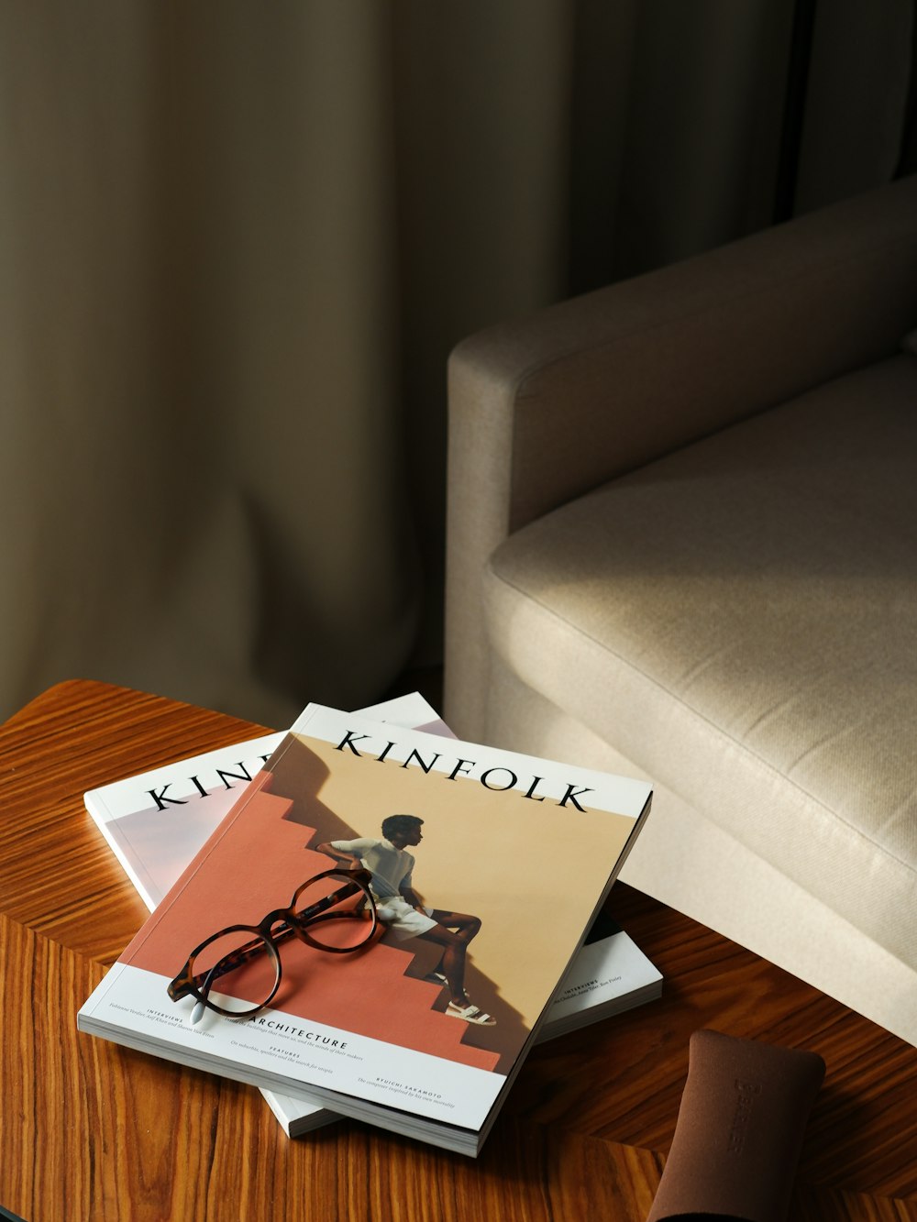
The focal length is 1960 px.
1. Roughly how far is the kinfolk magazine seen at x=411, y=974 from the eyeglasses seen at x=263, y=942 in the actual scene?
about 87 millimetres
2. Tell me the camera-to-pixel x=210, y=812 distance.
about 1259 millimetres
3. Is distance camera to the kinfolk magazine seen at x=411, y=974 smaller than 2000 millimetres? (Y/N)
Y
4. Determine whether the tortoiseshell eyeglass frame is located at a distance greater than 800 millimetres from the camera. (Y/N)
Y
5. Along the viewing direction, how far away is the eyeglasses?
about 1130 millimetres
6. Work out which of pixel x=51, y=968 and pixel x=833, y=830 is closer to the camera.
pixel x=51, y=968
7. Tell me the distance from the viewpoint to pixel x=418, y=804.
about 1234 millimetres
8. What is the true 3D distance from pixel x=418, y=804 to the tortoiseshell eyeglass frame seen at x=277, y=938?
about 143 millimetres
